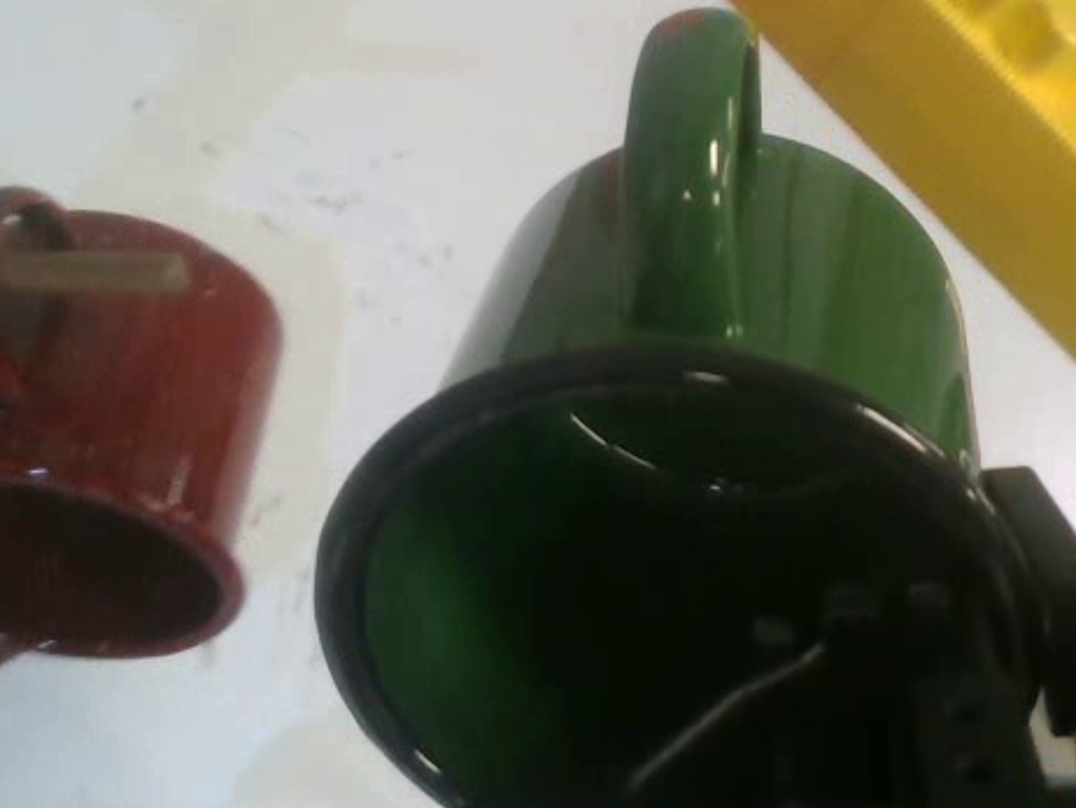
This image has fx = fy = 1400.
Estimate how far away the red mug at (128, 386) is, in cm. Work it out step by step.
Real span ~ 12.0 cm
Edges: (128, 217), (128, 657)
Apparent span = 657 - 217 = 440 px
Distance = focal length * real span / apparent span = 1400 * 12.0 / 440 = 38.2 cm
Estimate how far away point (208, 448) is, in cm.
36.4
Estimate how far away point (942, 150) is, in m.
1.00
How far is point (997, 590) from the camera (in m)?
0.15
